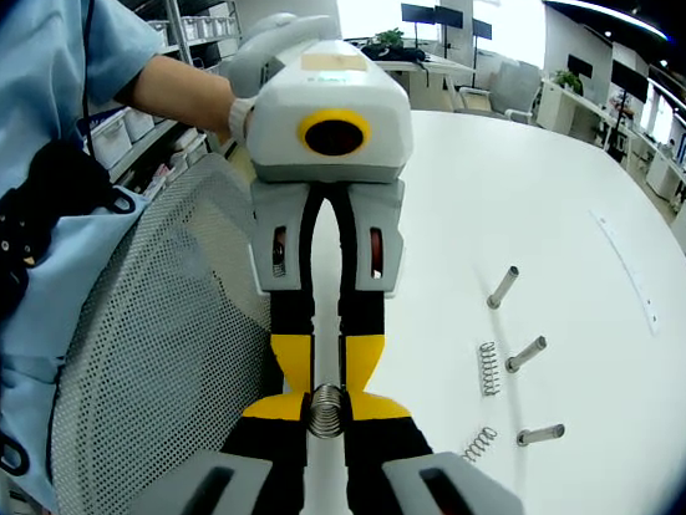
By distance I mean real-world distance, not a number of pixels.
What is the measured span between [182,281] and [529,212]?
0.501 metres

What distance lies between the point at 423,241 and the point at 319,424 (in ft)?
0.908

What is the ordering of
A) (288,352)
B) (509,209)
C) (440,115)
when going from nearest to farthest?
1. (288,352)
2. (509,209)
3. (440,115)

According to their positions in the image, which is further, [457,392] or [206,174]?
[206,174]

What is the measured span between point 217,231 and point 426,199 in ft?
0.977

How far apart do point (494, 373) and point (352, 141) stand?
243 mm

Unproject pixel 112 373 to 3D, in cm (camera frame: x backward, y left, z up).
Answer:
(-12.3, 16.9, -8.4)

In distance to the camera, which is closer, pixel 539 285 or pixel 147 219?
pixel 147 219

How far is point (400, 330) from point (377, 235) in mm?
144

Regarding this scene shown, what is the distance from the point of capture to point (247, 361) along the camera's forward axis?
0.255m

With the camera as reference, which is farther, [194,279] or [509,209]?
[509,209]

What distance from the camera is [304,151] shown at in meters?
0.105

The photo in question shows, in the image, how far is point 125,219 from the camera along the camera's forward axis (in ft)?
0.510

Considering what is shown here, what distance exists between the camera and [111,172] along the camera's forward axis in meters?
0.876

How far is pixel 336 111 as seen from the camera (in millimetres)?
83

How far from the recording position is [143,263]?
0.175m

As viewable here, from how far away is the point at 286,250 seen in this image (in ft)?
0.437

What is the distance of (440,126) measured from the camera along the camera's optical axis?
0.587 m

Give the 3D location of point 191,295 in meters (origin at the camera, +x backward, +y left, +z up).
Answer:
(-0.222, 0.147, -0.036)

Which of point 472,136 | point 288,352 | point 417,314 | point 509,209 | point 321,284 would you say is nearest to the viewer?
point 288,352

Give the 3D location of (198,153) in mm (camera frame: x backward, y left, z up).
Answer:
(-1760, 1141, 852)

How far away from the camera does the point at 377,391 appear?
0.699ft

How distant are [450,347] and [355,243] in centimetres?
16.9
